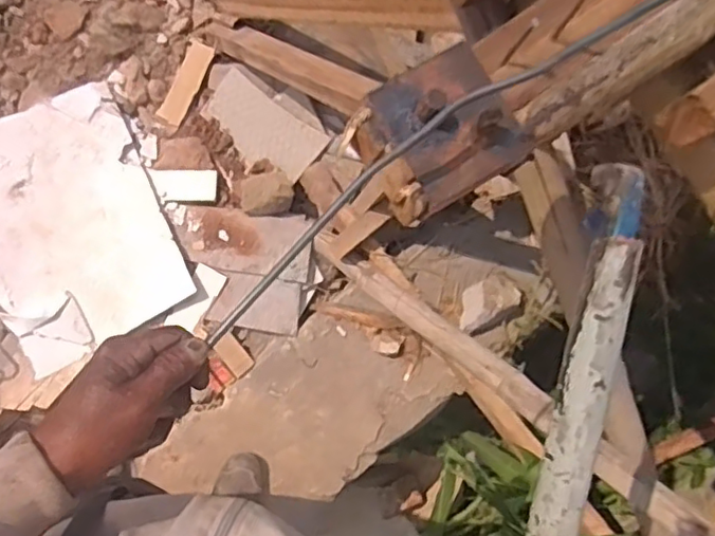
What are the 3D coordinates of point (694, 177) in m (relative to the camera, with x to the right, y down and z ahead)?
(0.294, -0.078, 0.649)

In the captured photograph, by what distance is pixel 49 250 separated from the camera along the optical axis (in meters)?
1.406

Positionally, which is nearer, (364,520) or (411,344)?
(411,344)

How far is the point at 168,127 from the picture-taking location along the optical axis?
5.083ft

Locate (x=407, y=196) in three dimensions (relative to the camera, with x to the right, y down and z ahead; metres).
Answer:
(0.035, -0.053, 0.516)

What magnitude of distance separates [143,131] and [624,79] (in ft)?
4.019

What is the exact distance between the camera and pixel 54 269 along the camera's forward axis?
1.396 m

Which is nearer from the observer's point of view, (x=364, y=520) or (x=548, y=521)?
(x=548, y=521)

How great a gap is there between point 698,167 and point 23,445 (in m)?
0.601

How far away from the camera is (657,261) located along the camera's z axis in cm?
172.3

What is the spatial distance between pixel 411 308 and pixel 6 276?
0.895 m

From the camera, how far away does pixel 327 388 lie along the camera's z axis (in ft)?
4.687

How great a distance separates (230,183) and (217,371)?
1.448ft

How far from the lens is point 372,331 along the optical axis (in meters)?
1.484

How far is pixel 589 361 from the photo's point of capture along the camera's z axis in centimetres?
41.8

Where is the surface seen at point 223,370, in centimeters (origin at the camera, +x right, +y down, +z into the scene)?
(-30.5, 23.4, 142.6)

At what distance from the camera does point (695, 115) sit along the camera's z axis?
1.898ft

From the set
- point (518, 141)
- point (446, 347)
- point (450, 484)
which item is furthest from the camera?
point (450, 484)

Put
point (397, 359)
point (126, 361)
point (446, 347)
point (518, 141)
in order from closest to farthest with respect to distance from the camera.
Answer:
1. point (126, 361)
2. point (518, 141)
3. point (446, 347)
4. point (397, 359)

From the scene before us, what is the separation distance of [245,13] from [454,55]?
1.167 m

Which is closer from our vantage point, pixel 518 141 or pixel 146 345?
pixel 146 345

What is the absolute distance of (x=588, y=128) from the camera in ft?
5.450

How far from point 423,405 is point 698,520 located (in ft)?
1.953
